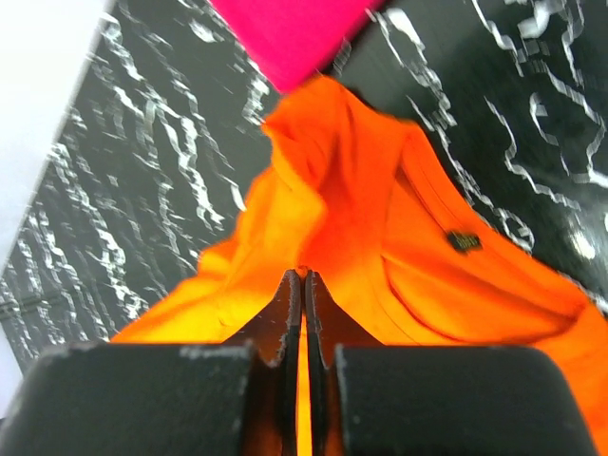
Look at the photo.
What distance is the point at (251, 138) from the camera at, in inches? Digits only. 13.1
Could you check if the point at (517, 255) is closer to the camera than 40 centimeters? yep
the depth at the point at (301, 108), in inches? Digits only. 10.7
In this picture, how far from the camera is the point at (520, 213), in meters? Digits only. 0.226
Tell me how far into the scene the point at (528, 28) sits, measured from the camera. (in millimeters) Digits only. 209
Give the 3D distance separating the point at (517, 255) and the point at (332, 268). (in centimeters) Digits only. 11.9
